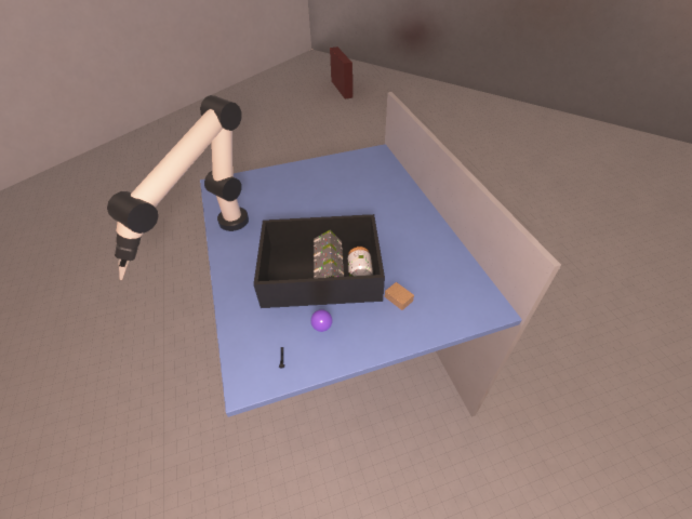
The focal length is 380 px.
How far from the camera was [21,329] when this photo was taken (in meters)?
2.12

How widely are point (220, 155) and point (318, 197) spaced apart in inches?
18.23

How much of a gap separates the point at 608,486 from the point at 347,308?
1320mm

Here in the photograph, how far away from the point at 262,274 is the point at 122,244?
0.41 m

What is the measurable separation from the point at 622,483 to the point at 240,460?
5.125 ft

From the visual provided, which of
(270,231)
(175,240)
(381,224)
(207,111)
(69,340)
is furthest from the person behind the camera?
(175,240)

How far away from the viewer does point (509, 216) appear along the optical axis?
114.8 centimetres

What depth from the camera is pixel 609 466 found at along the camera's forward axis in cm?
158.8

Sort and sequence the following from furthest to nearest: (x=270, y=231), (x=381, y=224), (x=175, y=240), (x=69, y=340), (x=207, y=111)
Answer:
(x=175, y=240)
(x=69, y=340)
(x=381, y=224)
(x=270, y=231)
(x=207, y=111)

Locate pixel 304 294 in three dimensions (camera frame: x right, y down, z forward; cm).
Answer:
(-13.1, 11.1, 121.0)

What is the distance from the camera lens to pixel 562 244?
2.48 m

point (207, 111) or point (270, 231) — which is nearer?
point (207, 111)

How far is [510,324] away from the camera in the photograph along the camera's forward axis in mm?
1200

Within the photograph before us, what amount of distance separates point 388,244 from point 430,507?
3.414ft

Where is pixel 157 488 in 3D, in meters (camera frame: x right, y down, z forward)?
(-0.770, 0.933, 1.567)

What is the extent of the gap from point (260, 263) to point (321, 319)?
0.27m

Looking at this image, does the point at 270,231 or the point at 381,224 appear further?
the point at 381,224

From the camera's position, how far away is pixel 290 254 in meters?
1.41

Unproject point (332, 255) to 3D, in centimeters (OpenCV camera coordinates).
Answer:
(-4.5, -1.3, 127.7)

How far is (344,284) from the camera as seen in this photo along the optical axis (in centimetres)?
118.7

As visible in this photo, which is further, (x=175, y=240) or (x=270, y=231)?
(x=175, y=240)

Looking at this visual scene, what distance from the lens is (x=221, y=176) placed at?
136.6 cm

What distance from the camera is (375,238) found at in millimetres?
1292
